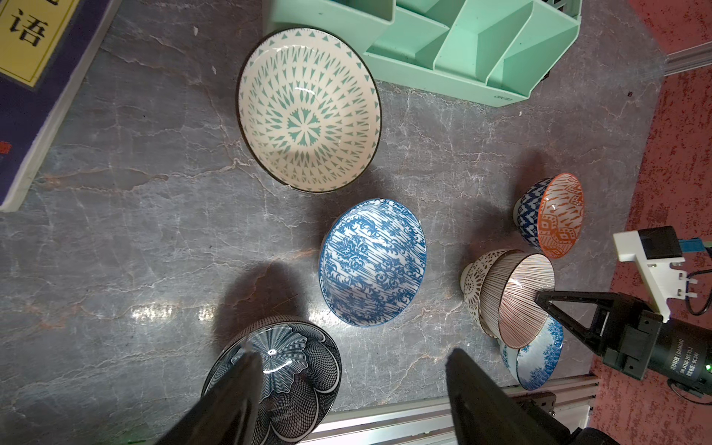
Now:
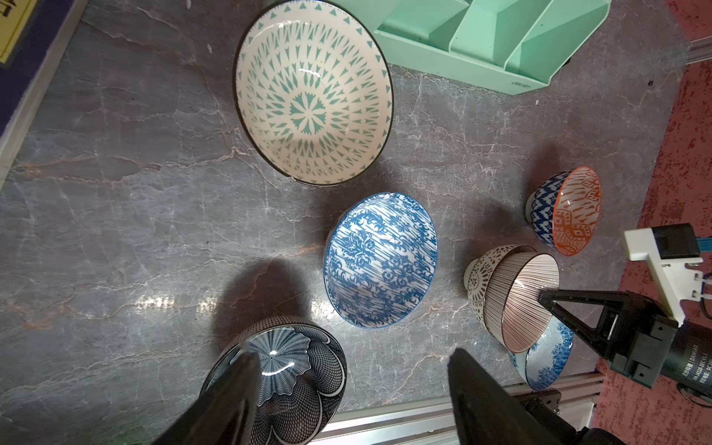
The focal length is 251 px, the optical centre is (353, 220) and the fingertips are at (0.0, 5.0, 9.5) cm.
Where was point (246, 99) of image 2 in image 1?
[248, 116]
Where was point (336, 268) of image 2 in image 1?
[331, 271]
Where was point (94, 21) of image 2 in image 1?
[111, 48]
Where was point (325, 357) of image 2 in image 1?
[321, 356]
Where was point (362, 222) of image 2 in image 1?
[355, 227]
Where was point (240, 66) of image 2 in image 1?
[242, 87]
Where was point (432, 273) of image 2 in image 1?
[422, 275]
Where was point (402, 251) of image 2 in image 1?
[393, 254]
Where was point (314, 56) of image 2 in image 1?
[309, 76]
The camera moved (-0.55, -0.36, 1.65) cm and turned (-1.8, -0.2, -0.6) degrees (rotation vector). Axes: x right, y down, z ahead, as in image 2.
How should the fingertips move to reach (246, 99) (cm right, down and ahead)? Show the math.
Same point in image 1: (248, 116)
Lens distortion: small
Corrected for the turn = (248, 116) rotated by (1.8, 0.2, 0.6) degrees = (249, 106)
Disparity in y = 106 − 99 = 7 px, too small to triangulate
Depth ≈ 16.5 cm
Right of the camera ≈ -7.0 cm
Down from the camera ≈ -7.5 cm
Offset = (right, down, depth) − fingertips = (-7.0, -7.5, 16.5) − (0.0, 5.0, 9.5) = (-7.0, -12.5, 7.0) cm
Between the fingers? no
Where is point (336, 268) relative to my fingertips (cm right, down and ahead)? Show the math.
Same point in image 1: (331, 271)
Lens distortion: small
Corrected for the turn = (331, 271) rotated by (1.8, 0.2, 0.6) degrees = (332, 263)
Disparity in y = 263 − 268 = -5 px, too small to triangulate
Depth ≈ 24.9 cm
Right of the camera ≈ -1.7 cm
Down from the camera ≈ 4.4 cm
Offset = (right, down, depth) − fingertips = (-1.7, 4.4, 24.9) − (0.0, 5.0, 9.5) = (-1.7, -0.6, 15.4) cm
Between the fingers? no
